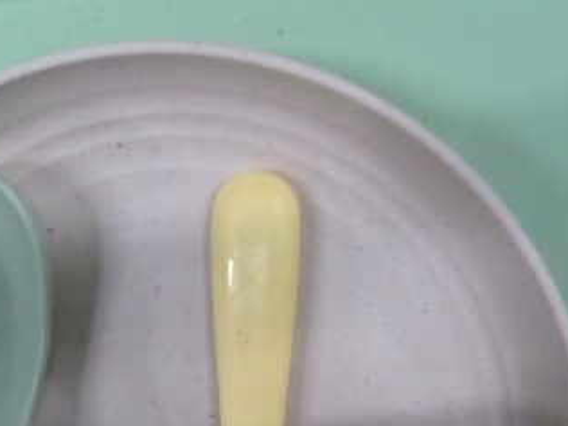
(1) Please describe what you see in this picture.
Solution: A pale, speckled plate with a raised rim fills most of the view. A smooth, shiny yellow handle-like object lies on it, running off the bottom of the picture. Part of a green object with a curved edge shows at the left, and the background is light green.
(2) Report the depth value at the spot at pixel (450, 290).
Solution: 17.5 centimeters
(3) what is distance of the plate at pixel (471, 347) to the camera
Solution: 17.5 centimeters
(4) What's the camera's distance to the spot at pixel (374, 45)?
Solution: 17.8 centimeters
(5) Please tell me the depth of the point at pixel (252, 421) as seen from the camera.
Solution: 17.1 centimeters
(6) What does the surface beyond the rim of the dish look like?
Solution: It is a plain, light green surface.
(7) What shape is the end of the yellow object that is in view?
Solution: Smooth and rounded
